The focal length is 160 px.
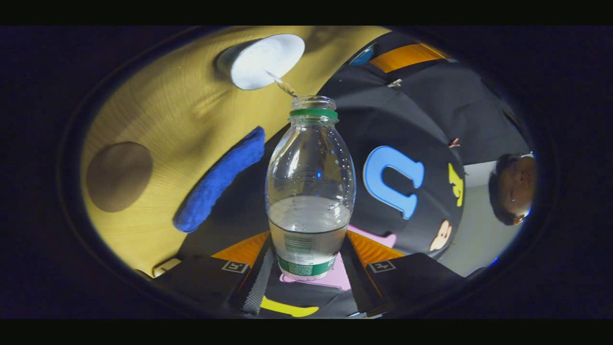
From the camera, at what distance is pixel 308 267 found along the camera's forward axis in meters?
0.117

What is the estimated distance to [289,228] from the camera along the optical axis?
0.104 meters

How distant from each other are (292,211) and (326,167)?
0.123 ft

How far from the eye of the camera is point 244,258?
3.66 inches

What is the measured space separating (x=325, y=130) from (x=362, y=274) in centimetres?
10.7

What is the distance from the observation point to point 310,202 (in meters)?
0.097

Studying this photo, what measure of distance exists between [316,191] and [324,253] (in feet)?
0.194

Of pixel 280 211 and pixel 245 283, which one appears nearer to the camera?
pixel 245 283

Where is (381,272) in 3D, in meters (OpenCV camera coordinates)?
(0.044, 0.054, 0.068)

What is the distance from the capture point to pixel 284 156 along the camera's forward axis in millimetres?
99

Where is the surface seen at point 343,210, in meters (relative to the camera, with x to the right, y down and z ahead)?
(0.027, 0.017, 0.103)

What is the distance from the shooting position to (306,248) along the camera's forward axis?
0.353 ft

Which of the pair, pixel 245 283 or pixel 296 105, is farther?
pixel 296 105

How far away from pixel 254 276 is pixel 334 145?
10.4cm

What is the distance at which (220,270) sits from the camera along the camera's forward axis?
6.8cm

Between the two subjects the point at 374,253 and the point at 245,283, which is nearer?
the point at 245,283

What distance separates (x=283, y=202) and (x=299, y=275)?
8.4 cm

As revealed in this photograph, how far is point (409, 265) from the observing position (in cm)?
6.7

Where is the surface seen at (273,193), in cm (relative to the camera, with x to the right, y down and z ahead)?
(-2.0, 0.4, 10.5)

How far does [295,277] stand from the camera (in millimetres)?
128

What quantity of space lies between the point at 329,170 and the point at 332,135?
0.088 ft
